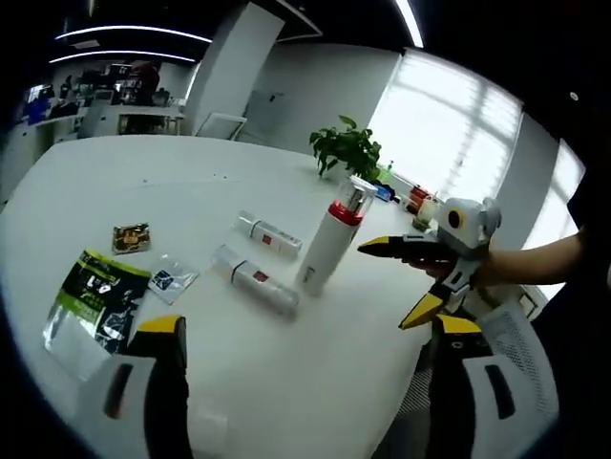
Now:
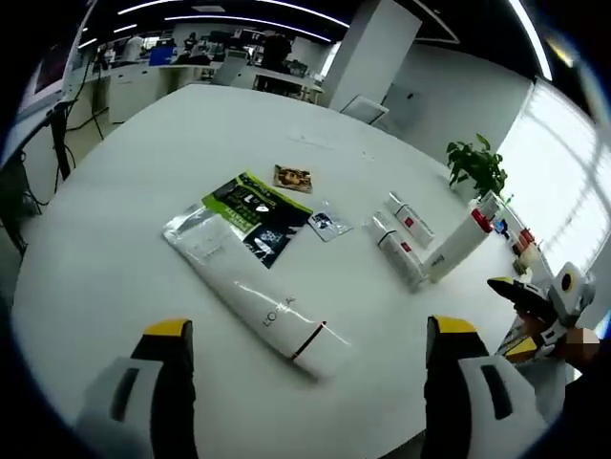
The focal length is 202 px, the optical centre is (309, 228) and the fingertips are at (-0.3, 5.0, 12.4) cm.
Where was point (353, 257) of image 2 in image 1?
[205, 310]
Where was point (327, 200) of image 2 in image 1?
[166, 252]
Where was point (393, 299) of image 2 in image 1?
[266, 338]
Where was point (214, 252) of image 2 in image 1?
[76, 357]
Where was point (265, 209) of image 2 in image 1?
[107, 289]
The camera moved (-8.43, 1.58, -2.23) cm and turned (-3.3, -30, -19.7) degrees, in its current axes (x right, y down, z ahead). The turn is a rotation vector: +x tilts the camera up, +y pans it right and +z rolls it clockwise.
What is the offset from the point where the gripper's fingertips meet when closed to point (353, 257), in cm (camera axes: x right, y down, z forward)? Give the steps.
Same point in image 1: (205, 310)
Lens distortion: too large to triangulate
Depth ~ 25.2 cm
Right of the camera ~ 5.6 cm
Down from the camera ~ 3.8 cm
Offset = (right, down, depth) - fingertips = (5.6, 3.8, 25.2) - (-0.3, 5.0, 12.4) = (5.9, -1.2, 12.8) cm
Between the fingers? no
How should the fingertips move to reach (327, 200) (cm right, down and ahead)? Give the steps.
Same point in image 1: (166, 252)
Lens distortion: too large to triangulate
Depth ~ 31.9 cm
Right of the camera = (x - centre x) * depth / focal length = (327 - 309) * 31.9 / 202 = 2.8 cm
Down from the camera = (y - centre y) * depth / focal length = (200 - 228) * 31.9 / 202 = -4.4 cm
Offset = (right, down, depth) - fingertips = (2.8, -4.4, 31.9) - (-0.3, 5.0, 12.4) = (3.1, -9.4, 19.5) cm
Between the fingers? no
